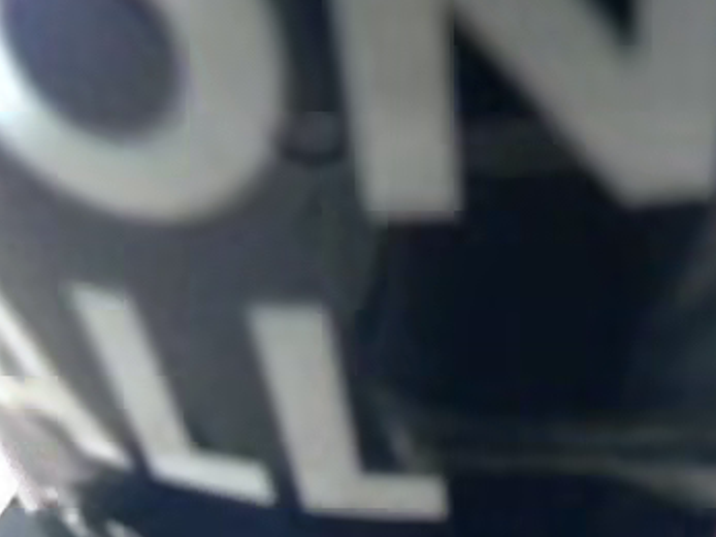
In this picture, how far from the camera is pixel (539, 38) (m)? Around 0.035 metres.
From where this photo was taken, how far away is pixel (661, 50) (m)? 0.035 metres.
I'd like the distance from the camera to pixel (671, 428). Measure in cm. Close to 4.1 centimetres.
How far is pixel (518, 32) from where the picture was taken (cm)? 3.5 centimetres from the camera.
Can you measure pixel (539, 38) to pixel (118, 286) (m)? Approximately 0.025 metres.
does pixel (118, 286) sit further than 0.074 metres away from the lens nope
